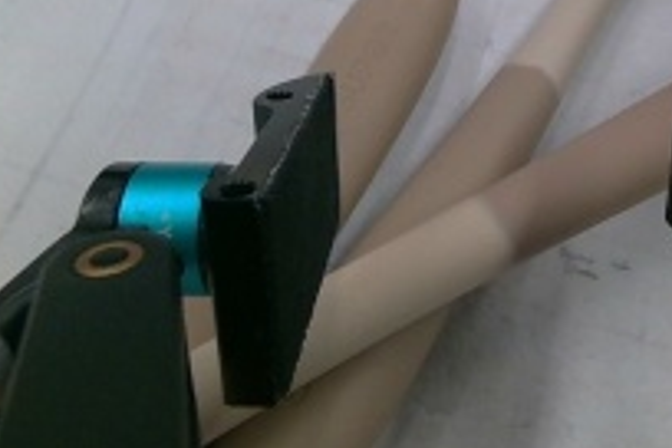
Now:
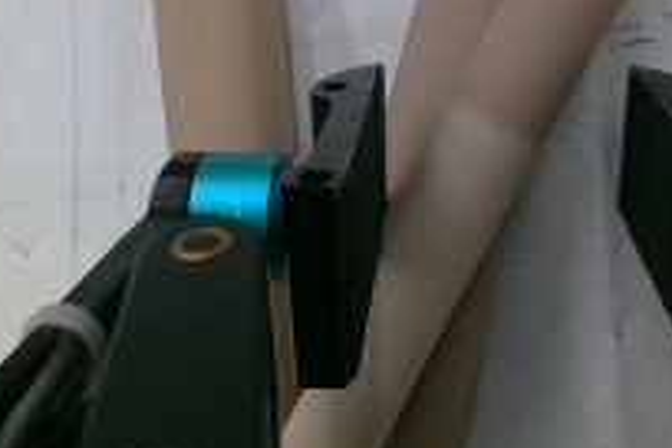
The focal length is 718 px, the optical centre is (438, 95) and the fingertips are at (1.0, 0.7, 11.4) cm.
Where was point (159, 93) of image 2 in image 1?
[173, 124]
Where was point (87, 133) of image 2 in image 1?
[81, 122]
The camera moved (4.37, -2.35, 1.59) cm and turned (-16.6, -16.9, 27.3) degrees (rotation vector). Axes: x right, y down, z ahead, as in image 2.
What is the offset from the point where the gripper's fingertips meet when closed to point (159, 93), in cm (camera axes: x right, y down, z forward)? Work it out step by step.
In image 1: (173, 124)
Lens distortion: small
Corrected for the turn = (173, 124) rotated by (16.6, 16.9, -27.3) degrees = (380, -11)
Shift in x = 380 - 159 = 221 px
Pixels from centre = 380 - 438 = -58 px
Depth = (focal length * move right - pixels from centre * move ahead) / shift = (718 * 4.37 - (-58) * 1.59) / 221 = (3137.66 - (-92.22)) / 221 = 3229.88 / 221 = 14.6 cm
Right of the camera = (x - centre x) * depth / focal length = (159 - 438) * 14.6 / 718 = -5.7 cm
Down from the camera = (y - centre y) * depth / focal length = (93 - 95) * 14.6 / 718 = 0.0 cm
Offset = (right, down, depth) - fingertips = (-5.7, 0.0, 14.6) - (1.0, 0.7, 11.4) = (-6.7, -0.7, 3.2) cm
If I closed now, would that point be between the fingertips? no
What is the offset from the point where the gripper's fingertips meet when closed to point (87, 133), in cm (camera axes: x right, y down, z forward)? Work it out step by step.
In image 1: (81, 122)
Lens distortion: small
Corrected for the turn = (81, 122) rotated by (16.6, 16.9, -27.3) degrees = (311, 26)
Shift in x = 311 - 87 = 224 px
Pixels from centre = 311 - 438 = -127 px
Depth = (focal length * move right - pixels from centre * move ahead) / shift = (718 * 4.37 - (-127) * 1.59) / 224 = (3137.66 - (-201.93)) / 224 = 3339.59 / 224 = 14.9 cm
Right of the camera = (x - centre x) * depth / focal length = (87 - 438) * 14.9 / 718 = -7.3 cm
Down from the camera = (y - centre y) * depth / focal length = (133 - 95) * 14.9 / 718 = 0.8 cm
Offset = (right, down, depth) - fingertips = (-7.3, 0.8, 14.9) - (1.0, 0.7, 11.4) = (-8.3, 0.1, 3.5) cm
If I closed now, would that point be between the fingertips? no
